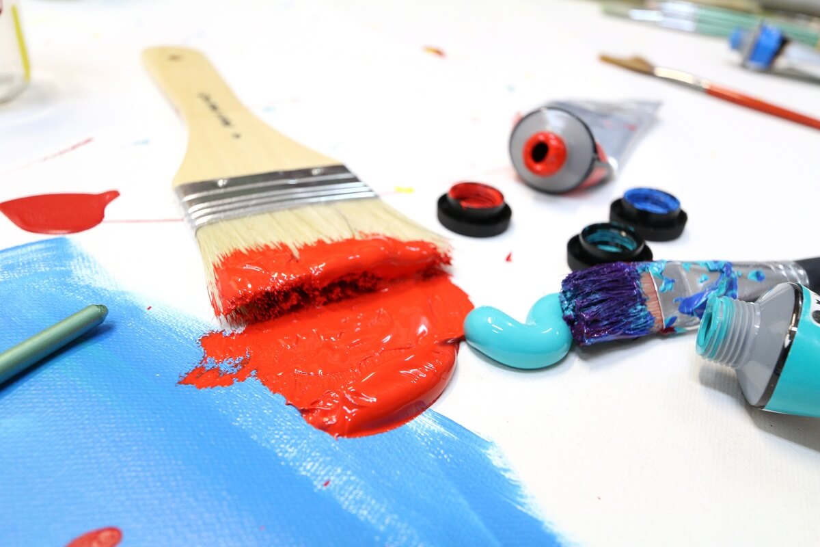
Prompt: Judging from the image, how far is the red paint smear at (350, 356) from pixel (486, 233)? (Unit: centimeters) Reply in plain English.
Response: I'd say 7.9cm.

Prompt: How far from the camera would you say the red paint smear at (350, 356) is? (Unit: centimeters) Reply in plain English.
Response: Close to 23.2cm.

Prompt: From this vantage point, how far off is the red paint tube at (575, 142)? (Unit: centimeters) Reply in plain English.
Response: Close to 30.9cm.

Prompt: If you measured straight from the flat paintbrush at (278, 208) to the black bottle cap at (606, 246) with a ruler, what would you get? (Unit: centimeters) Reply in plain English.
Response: I get 10.6cm.

